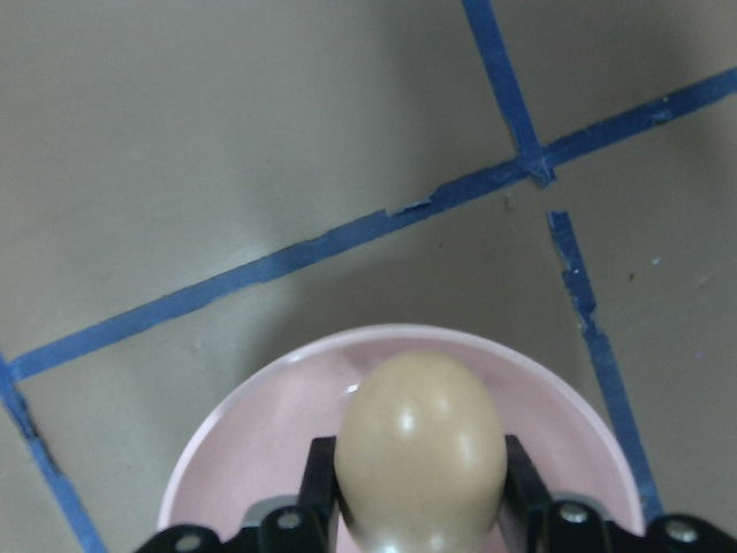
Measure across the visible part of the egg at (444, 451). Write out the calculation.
Actual size ≈ 4.4 cm
Edges: (335, 451), (504, 451)
Size in the image = 504 − 335 = 169 px
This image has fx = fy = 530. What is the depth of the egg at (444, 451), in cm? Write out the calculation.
Distance from the camera = focal length × actual size ÷ size in the image = 530 × 4.4 ÷ 169 = 13.8 cm
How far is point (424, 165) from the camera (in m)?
0.21
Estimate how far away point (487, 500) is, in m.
0.13
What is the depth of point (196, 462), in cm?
19.4
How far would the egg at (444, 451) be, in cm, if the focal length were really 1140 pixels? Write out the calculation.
Distance from the camera = focal length × actual size ÷ size in the image = 1140 × 4.4 ÷ 169 = 29.7 cm
